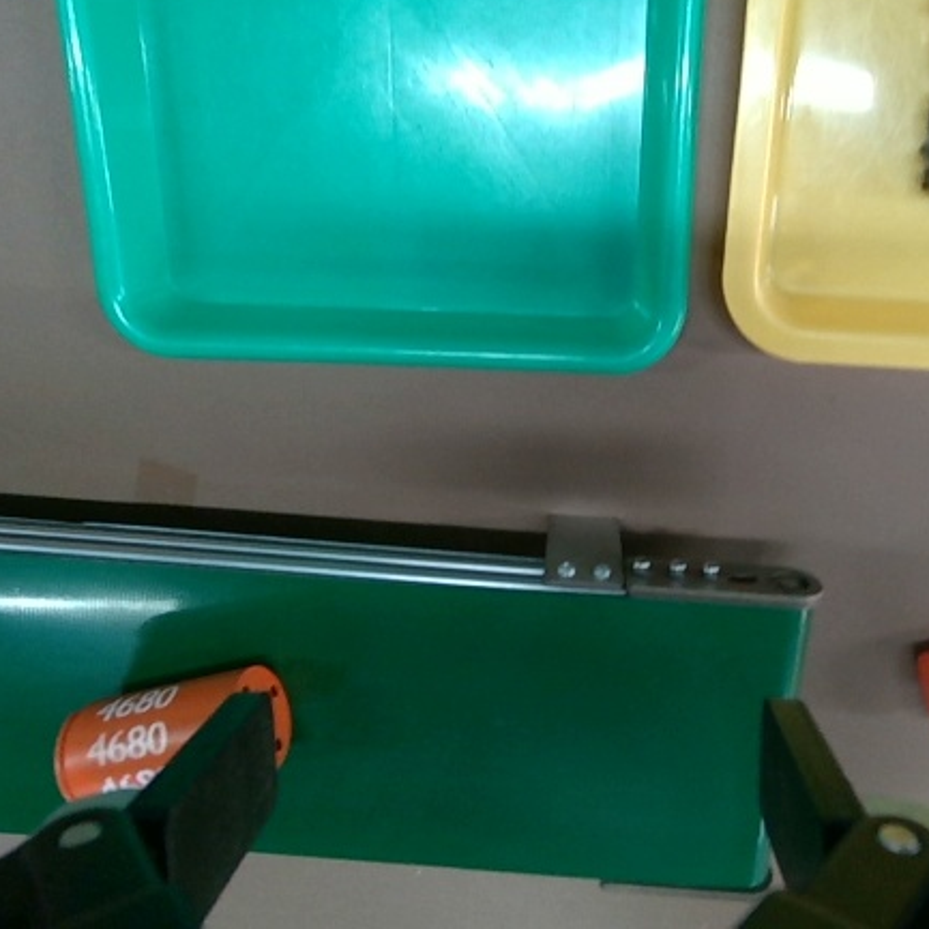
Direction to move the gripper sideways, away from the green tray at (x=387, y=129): right.
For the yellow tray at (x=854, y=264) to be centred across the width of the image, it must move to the left.
